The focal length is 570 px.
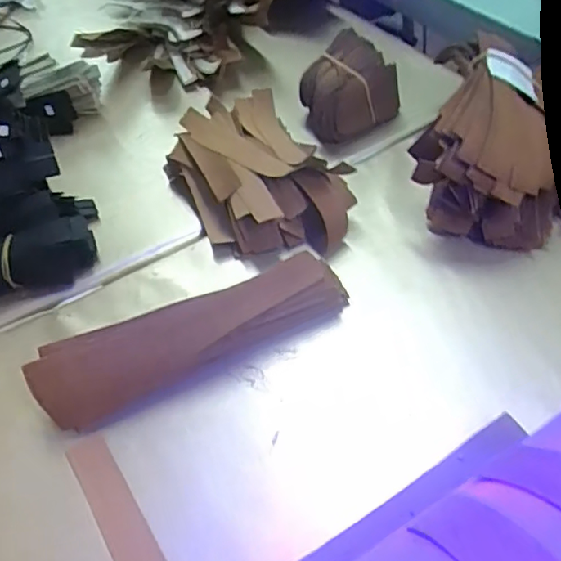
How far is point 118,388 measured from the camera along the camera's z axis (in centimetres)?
30.0

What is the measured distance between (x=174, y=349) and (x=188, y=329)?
13 mm

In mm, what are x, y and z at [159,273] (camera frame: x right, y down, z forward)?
(-78, -5, 370)

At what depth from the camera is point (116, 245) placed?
0.400m

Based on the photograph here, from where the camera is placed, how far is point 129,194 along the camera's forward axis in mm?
435

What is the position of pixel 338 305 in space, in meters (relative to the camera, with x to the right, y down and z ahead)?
(0.034, 0.015, 0.333)

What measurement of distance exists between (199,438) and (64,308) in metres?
0.129

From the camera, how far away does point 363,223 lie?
0.380 metres

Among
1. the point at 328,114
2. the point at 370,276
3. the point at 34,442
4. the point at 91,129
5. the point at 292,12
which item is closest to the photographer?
the point at 34,442

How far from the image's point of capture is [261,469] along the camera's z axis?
11.05 inches

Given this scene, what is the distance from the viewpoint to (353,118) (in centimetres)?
43.3

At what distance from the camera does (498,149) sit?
31.8 centimetres

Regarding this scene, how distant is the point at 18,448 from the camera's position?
0.974ft

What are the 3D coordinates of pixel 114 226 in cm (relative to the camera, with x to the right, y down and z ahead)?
(-12.1, -4.0, 41.6)

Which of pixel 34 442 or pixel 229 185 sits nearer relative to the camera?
pixel 34 442

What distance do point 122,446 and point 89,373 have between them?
4.2cm

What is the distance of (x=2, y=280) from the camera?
0.363 meters

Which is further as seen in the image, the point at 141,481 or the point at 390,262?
the point at 390,262

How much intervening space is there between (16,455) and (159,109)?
31.7 centimetres

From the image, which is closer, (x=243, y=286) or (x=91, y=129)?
(x=243, y=286)

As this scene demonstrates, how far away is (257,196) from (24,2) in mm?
441

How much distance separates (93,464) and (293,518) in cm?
10.6

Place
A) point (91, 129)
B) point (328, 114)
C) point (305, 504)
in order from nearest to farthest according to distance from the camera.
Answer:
point (305, 504) < point (328, 114) < point (91, 129)
